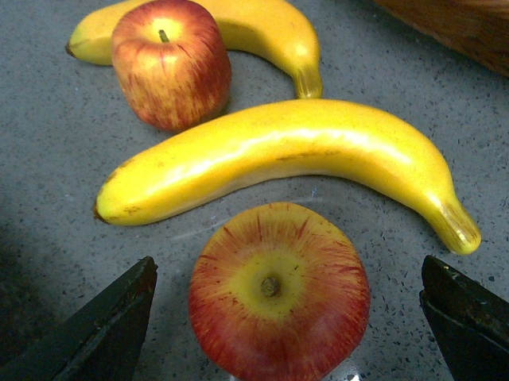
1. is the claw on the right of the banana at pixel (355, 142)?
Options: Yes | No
No
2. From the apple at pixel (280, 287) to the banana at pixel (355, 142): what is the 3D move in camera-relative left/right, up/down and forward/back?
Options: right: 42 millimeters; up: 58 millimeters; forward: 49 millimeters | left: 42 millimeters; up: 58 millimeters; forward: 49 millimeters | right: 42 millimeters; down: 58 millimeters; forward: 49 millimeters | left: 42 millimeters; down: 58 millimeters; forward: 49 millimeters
right: 42 millimeters; up: 58 millimeters; forward: 49 millimeters
